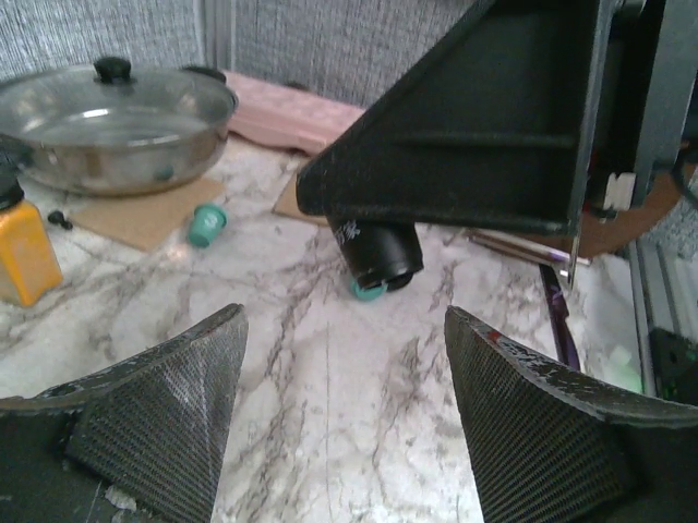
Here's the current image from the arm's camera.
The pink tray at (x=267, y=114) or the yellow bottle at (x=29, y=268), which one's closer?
The nearer one is the yellow bottle.
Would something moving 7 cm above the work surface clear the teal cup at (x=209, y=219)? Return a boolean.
true
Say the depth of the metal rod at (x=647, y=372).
Approximately 42.5 cm.
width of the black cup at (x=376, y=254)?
2.7 cm
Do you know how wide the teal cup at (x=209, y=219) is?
2.9 cm
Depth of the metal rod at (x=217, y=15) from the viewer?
Estimated at 72.0 cm.
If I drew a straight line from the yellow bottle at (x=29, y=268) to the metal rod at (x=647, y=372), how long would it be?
My estimate is 57.6 cm.
